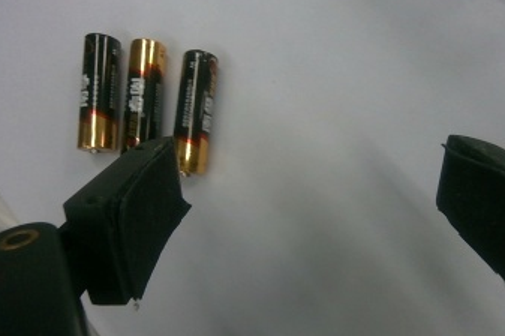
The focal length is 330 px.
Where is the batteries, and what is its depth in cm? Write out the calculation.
Location: (146, 93)
Edges: (128, 94), (162, 95)
Apparent span = √((162 − 128)² + (95 − 94)²) = 34 px
True span ≈ 1.3 cm
Distance from the camera = focal length × true span / apparent span = 330 × 1.3 / 34 = 12.6 cm
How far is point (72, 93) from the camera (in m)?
0.149
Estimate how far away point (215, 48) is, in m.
0.142
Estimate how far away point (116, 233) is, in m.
0.066
